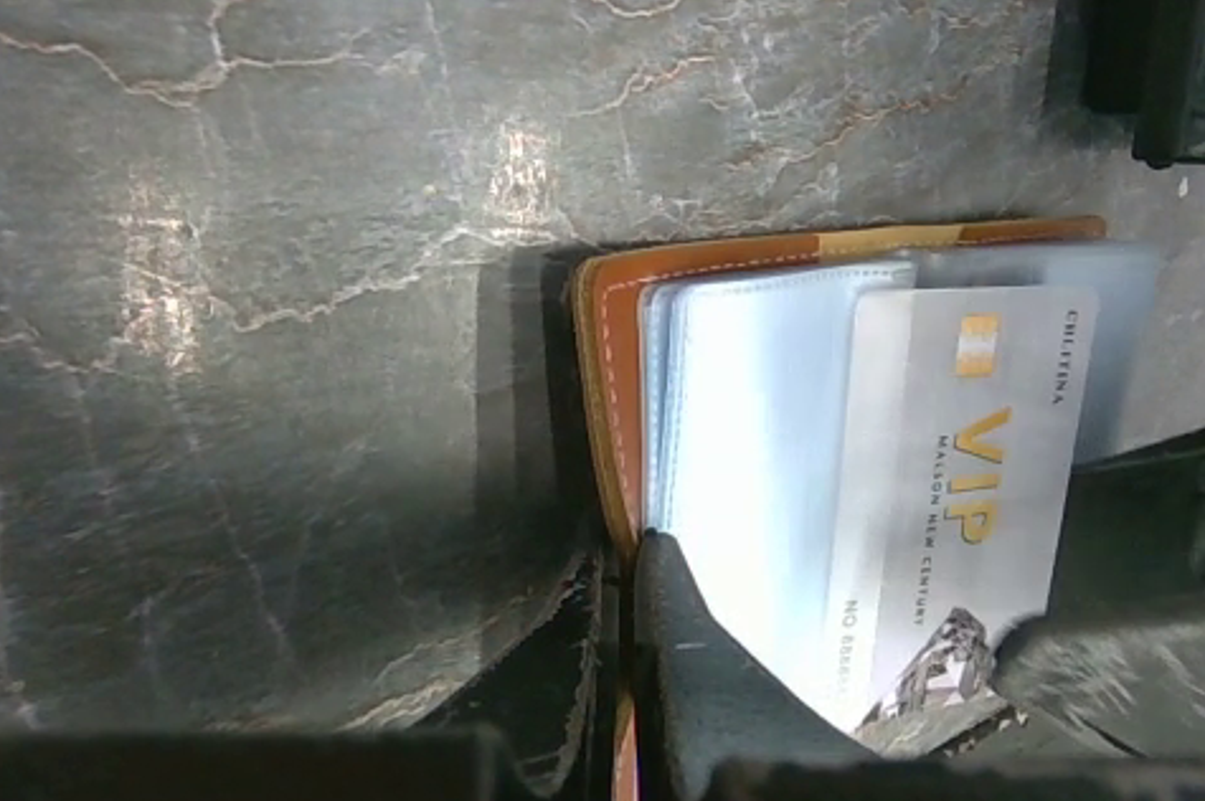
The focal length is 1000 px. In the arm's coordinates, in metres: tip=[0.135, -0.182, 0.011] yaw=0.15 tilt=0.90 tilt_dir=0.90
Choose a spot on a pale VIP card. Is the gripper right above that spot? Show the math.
Pale VIP card: at (967, 376)
Where the gripper would land: (593, 551)
Gap right in the image ≈ 0.071 m
Gap up in the image ≈ 0.021 m
Image right, in the arm's axes = (cos(yaw), sin(yaw)) = (cos(0.15), sin(0.15)) = (0.989, 0.149)
Image up, in the arm's axes = (-sin(yaw), cos(yaw)) = (-0.149, 0.989)
Move = gap right × image right + gap up × image up = 0.071 × (0.989, 0.149) + 0.021 × (-0.149, 0.989) = (0.067, 0.031) m
New position = tip + move = (0.135, -0.182) + (0.067, 0.031) = (0.202, -0.151) m
Distance to move = √(0.067² + 0.031²) = 0.074 m
Lined up (within 0.02 m)? 0.074 ≥ 0.02, so no
